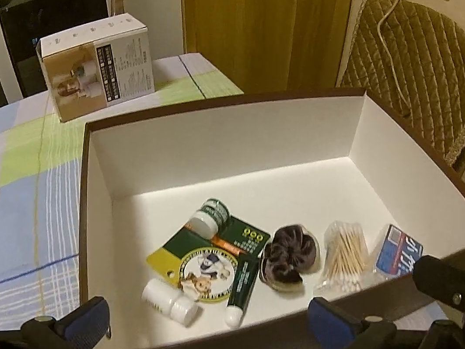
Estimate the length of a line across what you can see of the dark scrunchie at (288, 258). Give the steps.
Actual size ≈ 6.7 cm
Opposite edges: (269, 287), (310, 233)
Size in the image = √((310 − 269)² + (287 − 233)²) = 68 px
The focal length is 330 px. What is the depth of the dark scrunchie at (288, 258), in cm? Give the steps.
Depth = focal length × actual size ÷ size in the image = 330 × 6.7 ÷ 68 = 32.5 cm
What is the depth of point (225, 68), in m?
0.773
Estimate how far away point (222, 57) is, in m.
0.746
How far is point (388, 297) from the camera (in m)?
0.211
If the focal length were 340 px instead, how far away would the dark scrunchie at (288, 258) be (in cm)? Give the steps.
Depth = focal length × actual size ÷ size in the image = 340 × 6.7 ÷ 68 = 33.5 cm
